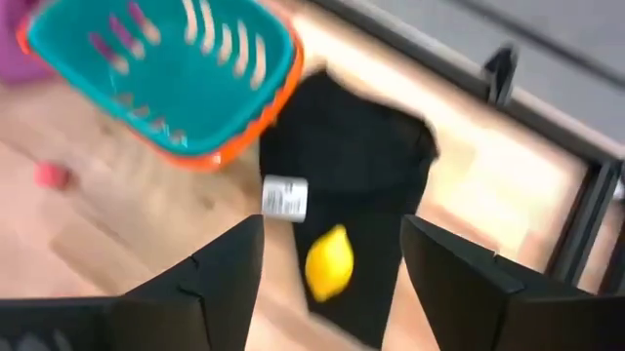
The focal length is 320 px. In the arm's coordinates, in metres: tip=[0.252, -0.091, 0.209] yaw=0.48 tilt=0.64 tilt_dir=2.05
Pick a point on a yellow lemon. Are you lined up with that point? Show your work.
Yellow lemon: at (328, 262)
Spot straight below the gripper: (322, 252)
Error right in the image ≈ 0.005 m
Error up in the image ≈ -0.009 m
Image right, in the arm's axes = (cos(yaw), sin(yaw)) = (cos(0.48), sin(0.48)) = (0.887, 0.462)
Image up, in the arm's axes = (-sin(yaw), cos(yaw)) = (-0.462, 0.887)
Move = error right × image right + error up × image up = 0.005 × (0.887, 0.462) + (-0.009) × (-0.462, 0.887) = (0.009, -0.006) m
Target = tip + move = (0.252, -0.091) + (0.009, -0.006) = (0.261, -0.097) m
Length of the move = √(0.009² + (-0.006)²) = 0.011 m
Lined up (within 0.02 m)? 0.011 < 0.02, so yes
